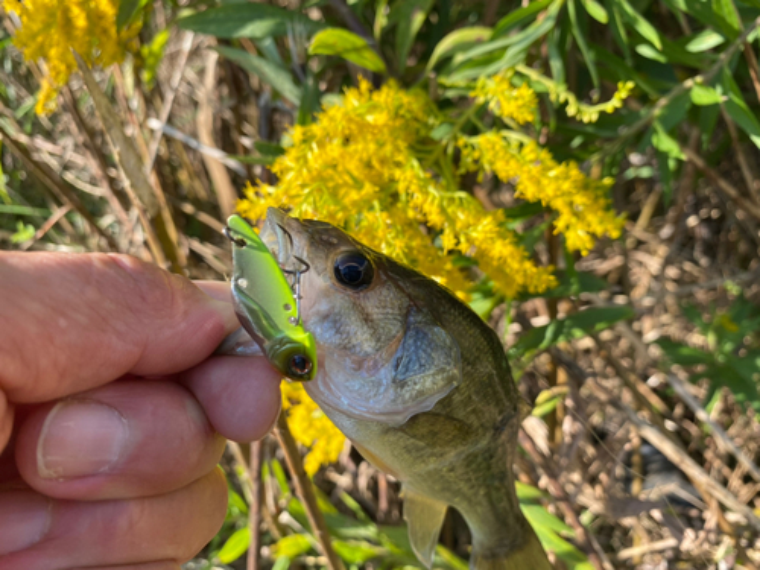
Query: What's the distance to the goldenrod bloom near <391, 190> from the camera position? Report lengths in cm. Round it. Reply in plain English.
Result: Maybe 25 cm.
